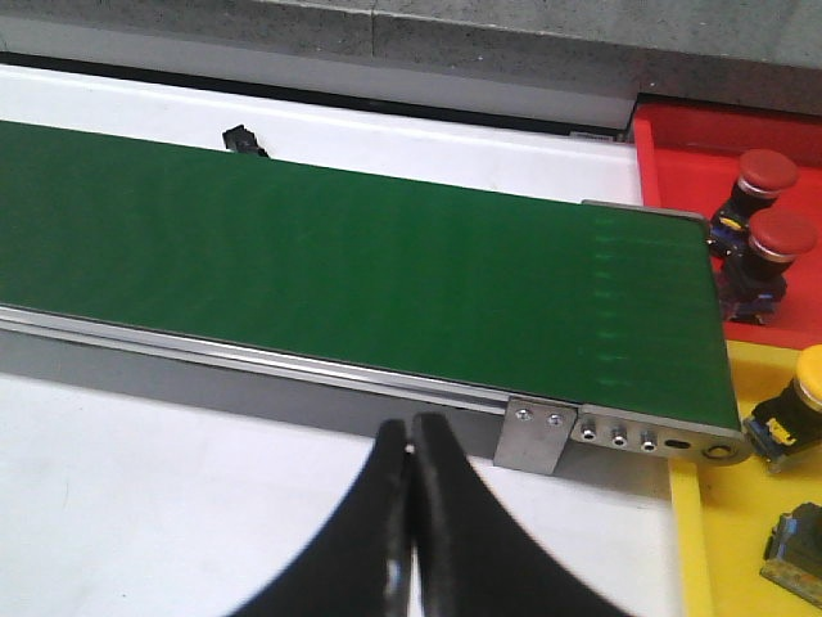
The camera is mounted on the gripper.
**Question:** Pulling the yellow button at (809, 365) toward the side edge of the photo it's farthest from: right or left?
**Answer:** Left.

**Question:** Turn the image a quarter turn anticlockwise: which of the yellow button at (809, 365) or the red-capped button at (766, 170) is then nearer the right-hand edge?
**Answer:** The yellow button.

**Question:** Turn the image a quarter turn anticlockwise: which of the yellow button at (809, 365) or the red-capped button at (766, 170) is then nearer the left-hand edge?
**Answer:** The red-capped button.

